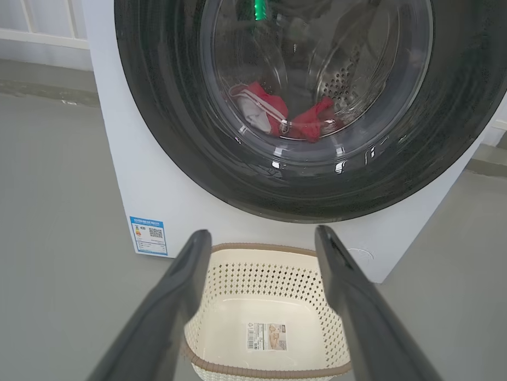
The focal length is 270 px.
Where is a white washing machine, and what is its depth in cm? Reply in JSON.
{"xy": [299, 107], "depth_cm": 45.4}
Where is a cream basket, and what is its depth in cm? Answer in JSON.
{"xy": [263, 290], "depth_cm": 54.9}
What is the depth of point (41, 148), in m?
0.823
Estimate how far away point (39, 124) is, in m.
0.933
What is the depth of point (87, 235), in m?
0.604
